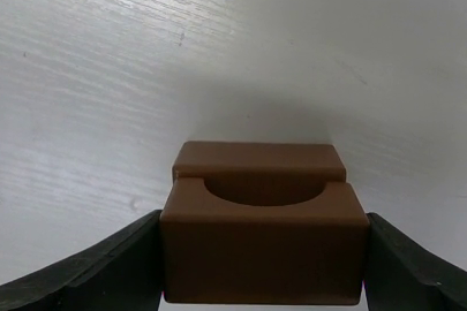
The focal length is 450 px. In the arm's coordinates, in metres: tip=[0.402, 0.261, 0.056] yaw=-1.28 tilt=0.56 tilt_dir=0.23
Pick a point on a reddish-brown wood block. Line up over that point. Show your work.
Reddish-brown wood block: at (264, 249)
Where the gripper would land: (263, 221)
Offset right in the picture ≈ 0.001 m
Offset up in the picture ≈ 0.002 m
Picture right, in the arm's axes = (cos(yaw), sin(yaw)) = (cos(-1.28), sin(-1.28)) = (0.287, -0.958)
Picture up, in the arm's axes = (-sin(yaw), cos(yaw)) = (0.958, 0.287)
Move = offset right × picture right + offset up × picture up = 0.001 × (0.287, -0.958) + 0.002 × (0.958, 0.287) = (0.002, 0.000) m
New position = tip + move = (0.402, 0.261) + (0.002, 0.000) = (0.404, 0.261) m
Length of the move = √(0.002² + 0.000²) = 0.002 m
Lined up before moving (within 0.02 m)? 0.002 < 0.02, so yes
